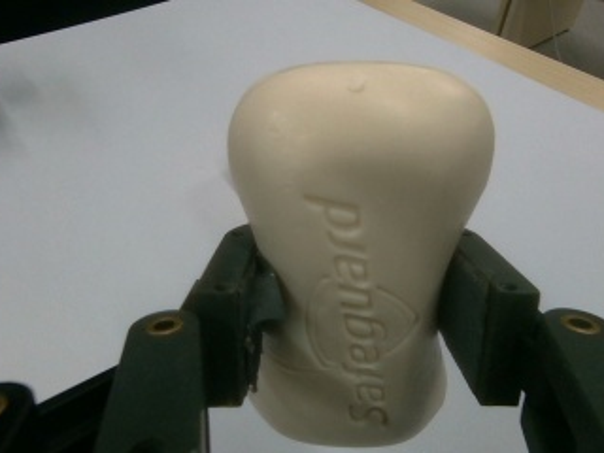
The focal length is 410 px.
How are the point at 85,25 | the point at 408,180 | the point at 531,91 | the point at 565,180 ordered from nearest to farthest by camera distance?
the point at 408,180
the point at 565,180
the point at 531,91
the point at 85,25

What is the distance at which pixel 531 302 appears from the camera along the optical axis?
70 mm

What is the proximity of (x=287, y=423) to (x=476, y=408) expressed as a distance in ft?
0.457

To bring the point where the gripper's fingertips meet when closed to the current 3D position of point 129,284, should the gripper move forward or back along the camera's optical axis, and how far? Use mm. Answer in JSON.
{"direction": "forward", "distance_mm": 134}

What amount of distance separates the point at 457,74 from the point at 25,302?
39.1 cm

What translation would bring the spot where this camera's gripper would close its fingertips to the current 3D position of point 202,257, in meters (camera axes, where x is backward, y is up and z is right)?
(-0.144, -0.013, -0.073)

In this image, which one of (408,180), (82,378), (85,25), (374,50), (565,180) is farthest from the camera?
(85,25)

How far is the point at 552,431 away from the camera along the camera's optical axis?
0.064 metres

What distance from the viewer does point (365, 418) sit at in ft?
0.290

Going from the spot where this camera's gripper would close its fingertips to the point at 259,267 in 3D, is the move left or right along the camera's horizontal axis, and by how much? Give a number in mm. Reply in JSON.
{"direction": "left", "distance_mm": 20}

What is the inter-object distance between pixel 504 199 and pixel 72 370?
28.4cm

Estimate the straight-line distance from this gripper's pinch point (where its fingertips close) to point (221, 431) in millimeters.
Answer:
130

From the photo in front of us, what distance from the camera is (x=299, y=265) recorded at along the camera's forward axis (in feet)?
0.266

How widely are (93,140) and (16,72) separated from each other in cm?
15.9

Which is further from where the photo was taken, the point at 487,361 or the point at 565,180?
the point at 565,180

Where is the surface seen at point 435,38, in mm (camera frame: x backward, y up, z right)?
(-436, 202, 143)

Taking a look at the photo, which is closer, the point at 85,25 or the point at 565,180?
the point at 565,180

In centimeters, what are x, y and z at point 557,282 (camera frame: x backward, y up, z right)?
(-23.7, -3.3, 15.1)

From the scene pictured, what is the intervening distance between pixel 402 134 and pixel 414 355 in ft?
0.150

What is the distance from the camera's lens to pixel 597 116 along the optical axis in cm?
34.1

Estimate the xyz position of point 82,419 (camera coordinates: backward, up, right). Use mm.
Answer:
(-64, -30, -34)

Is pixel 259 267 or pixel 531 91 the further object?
pixel 531 91

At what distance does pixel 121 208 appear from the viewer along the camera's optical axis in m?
0.286

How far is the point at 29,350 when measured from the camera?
0.222m

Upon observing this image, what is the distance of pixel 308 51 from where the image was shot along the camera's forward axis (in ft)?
1.381

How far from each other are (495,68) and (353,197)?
394 mm

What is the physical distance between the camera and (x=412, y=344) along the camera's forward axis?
0.277 feet
